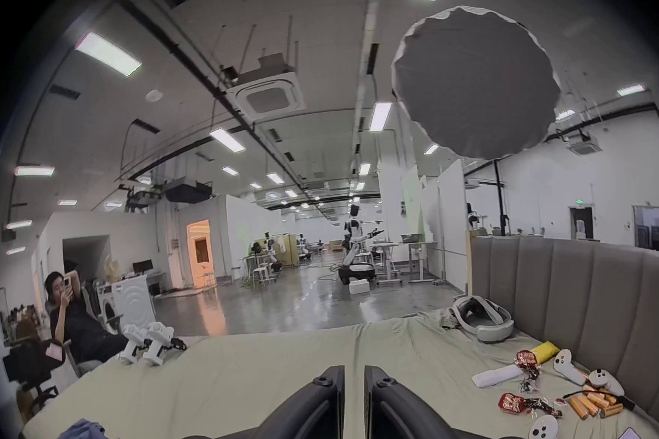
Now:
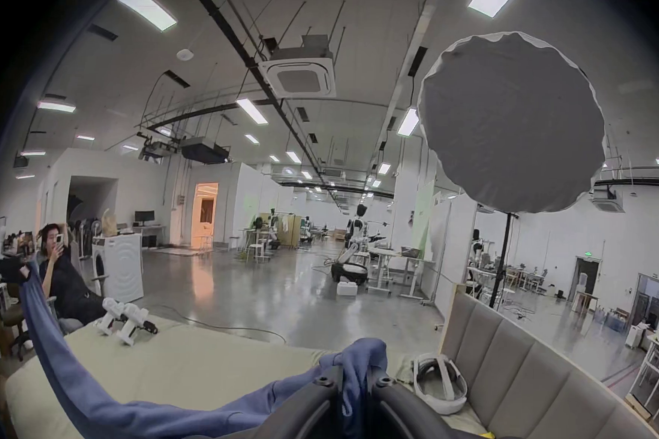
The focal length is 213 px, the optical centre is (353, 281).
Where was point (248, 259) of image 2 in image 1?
[254, 284]
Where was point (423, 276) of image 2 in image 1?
[428, 260]
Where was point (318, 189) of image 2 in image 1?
[305, 205]
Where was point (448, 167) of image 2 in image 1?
[432, 132]
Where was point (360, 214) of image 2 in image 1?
[353, 214]
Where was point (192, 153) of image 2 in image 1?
[177, 195]
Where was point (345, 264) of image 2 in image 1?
[351, 265]
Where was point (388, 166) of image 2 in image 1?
[368, 166]
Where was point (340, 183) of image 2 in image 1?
[325, 195]
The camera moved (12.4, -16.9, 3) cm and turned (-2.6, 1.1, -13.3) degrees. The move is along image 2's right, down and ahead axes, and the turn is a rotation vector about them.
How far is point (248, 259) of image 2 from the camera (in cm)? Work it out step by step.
Match in image 1: (254, 284)
Lens distortion: too large to triangulate
Estimated depth ≈ 526.1 cm
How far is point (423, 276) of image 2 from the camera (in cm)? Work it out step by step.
Match in image 1: (428, 260)
Lens distortion: small
With the camera's turn undone = (428, 260) rotated by (2.6, -1.1, 13.3) degrees = (428, 268)
Disparity in y = 268 − 276 = -8 px, too small to triangulate
Estimated depth ≈ 413.9 cm
